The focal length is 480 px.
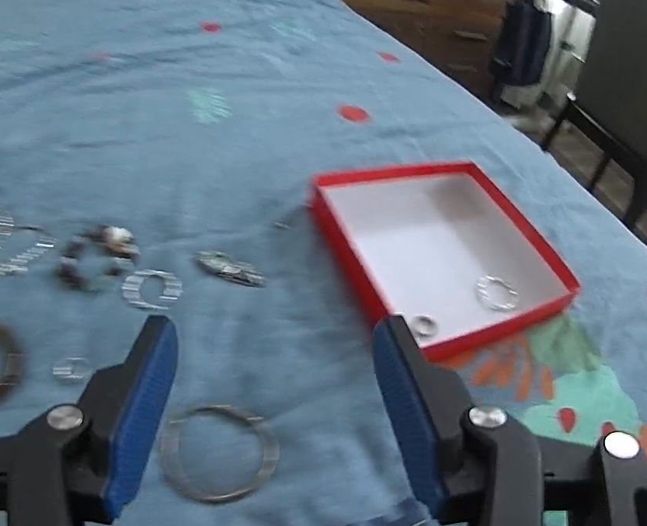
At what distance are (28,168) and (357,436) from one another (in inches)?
16.25

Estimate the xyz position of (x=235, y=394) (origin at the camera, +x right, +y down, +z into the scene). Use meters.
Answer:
(-0.060, 0.093, 0.323)

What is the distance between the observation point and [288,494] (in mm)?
282

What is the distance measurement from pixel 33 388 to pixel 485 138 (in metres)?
0.65

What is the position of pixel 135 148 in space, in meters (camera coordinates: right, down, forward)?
(-0.208, -0.124, 0.489)

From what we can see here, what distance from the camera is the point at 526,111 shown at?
1967mm

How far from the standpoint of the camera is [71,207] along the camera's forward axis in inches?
15.93

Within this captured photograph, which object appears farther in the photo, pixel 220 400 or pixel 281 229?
pixel 281 229

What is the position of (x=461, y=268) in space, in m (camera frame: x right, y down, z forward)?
(0.137, 0.008, 0.460)

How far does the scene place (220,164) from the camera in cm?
49.9

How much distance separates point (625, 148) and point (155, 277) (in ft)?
3.84

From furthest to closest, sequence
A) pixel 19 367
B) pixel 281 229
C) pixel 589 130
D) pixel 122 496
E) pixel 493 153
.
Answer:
pixel 589 130 → pixel 493 153 → pixel 281 229 → pixel 19 367 → pixel 122 496

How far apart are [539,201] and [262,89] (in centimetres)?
42.0

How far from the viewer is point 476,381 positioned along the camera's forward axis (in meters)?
0.37

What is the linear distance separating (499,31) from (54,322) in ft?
6.24

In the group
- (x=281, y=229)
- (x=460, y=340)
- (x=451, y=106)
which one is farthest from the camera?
(x=451, y=106)

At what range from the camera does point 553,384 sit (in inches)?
14.77

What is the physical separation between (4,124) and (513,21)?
178.4 cm

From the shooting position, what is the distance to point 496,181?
1.905 feet

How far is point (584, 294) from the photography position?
0.46 meters

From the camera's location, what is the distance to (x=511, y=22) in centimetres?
160.4

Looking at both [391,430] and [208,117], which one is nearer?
[391,430]

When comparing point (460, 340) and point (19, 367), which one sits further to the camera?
point (460, 340)
